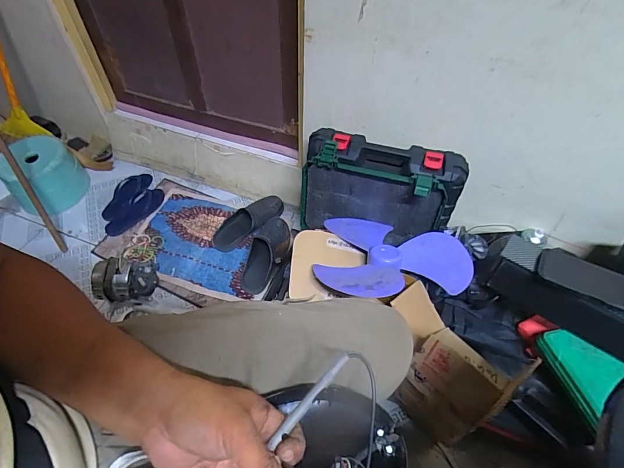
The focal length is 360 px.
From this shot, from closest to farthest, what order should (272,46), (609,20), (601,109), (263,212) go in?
(609,20), (601,109), (272,46), (263,212)

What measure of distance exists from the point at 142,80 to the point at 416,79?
92.8 centimetres

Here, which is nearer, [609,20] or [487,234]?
[609,20]

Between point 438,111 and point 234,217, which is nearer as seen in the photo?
point 438,111

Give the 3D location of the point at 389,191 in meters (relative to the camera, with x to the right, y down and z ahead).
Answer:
(0.200, -0.111, 0.951)

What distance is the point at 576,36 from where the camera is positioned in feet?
2.20

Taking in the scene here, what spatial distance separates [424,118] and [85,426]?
888 mm

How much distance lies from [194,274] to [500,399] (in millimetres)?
863

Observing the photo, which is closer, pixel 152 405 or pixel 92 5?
pixel 152 405

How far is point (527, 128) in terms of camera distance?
2.775 feet

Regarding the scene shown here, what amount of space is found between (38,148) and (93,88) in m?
0.29

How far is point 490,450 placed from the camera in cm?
89.2

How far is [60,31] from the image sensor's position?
3.632 feet

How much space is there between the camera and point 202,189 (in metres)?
1.38

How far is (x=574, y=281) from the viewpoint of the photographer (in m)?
0.70

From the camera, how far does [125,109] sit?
1.35 metres

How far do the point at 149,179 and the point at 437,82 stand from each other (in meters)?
1.06

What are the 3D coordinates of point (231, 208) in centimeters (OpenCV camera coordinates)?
(-29.5, -9.5, 130.0)

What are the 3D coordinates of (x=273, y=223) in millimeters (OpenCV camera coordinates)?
(-133, -36, 1224)

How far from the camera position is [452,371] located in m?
0.71

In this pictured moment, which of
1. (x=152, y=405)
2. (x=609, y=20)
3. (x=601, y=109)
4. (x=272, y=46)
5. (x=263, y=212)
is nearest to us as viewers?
(x=152, y=405)

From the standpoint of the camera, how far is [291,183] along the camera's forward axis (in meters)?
1.26

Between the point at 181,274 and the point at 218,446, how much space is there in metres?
0.93
